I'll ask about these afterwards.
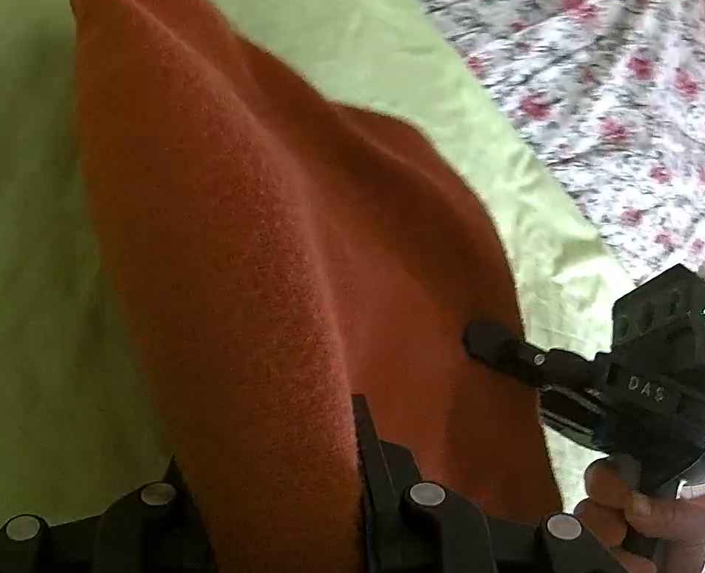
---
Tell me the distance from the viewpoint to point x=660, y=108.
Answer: 457 mm
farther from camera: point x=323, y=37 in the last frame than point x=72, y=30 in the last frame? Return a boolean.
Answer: true
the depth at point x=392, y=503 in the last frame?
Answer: 78 mm
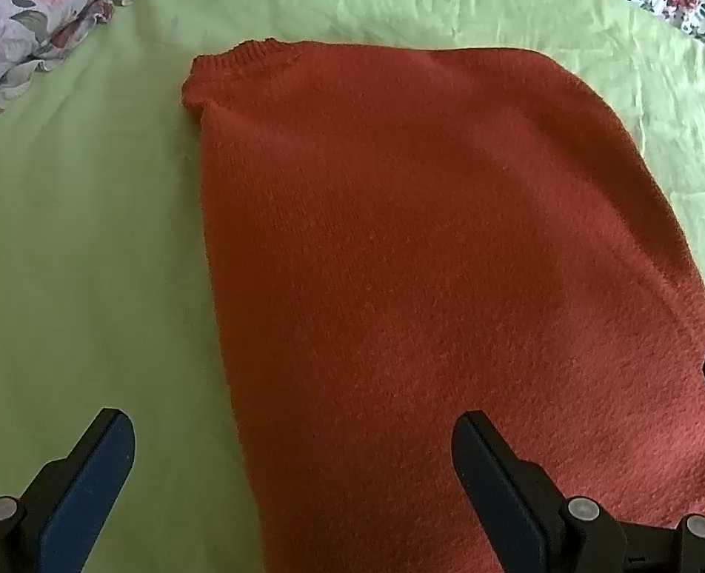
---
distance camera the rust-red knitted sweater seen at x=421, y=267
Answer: 172 mm
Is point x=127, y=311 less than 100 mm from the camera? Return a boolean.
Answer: false
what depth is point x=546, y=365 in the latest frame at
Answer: 156 mm
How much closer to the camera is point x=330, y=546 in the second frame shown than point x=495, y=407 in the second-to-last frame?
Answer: 73 mm
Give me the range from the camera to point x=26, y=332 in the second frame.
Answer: 177 mm
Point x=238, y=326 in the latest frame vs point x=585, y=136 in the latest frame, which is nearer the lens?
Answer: point x=238, y=326 in the latest frame
